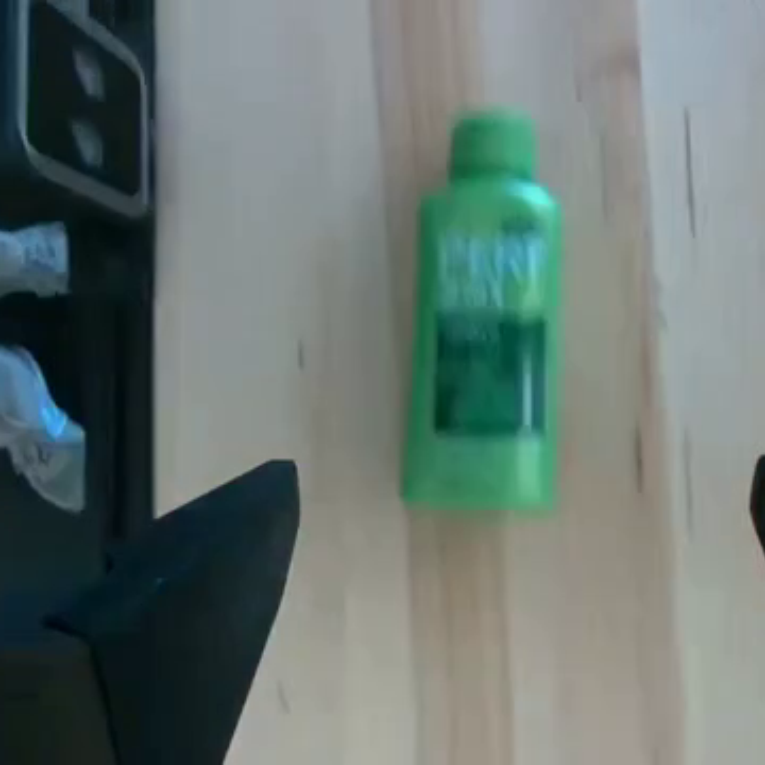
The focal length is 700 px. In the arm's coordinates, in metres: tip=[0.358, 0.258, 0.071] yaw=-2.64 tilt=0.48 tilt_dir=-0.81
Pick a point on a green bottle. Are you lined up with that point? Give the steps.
Green bottle: pixel (487, 315)
Where the gripper would land: (554, 485)
Gap right in the image ≈ -0.015 m
Gap up in the image ≈ 0.039 m
Image right, in the arm's axes = (cos(yaw), sin(yaw)) = (cos(-2.64), sin(-2.64)) = (-0.877, -0.481)
Image up, in the arm's axes = (-sin(yaw), cos(yaw)) = (0.481, -0.877)
Move = gap right × image right + gap up × image up = -0.015 × (-0.877, -0.481) + 0.039 × (0.481, -0.877) = (0.032, -0.027) m
New position = tip + move = (0.358, 0.258) + (0.032, -0.027) = (0.390, 0.231) m
Length of the move = √(0.032² + (-0.027)²) = 0.042 m
Lined up (within 0.02 m)? 0.042 ≥ 0.02, so no
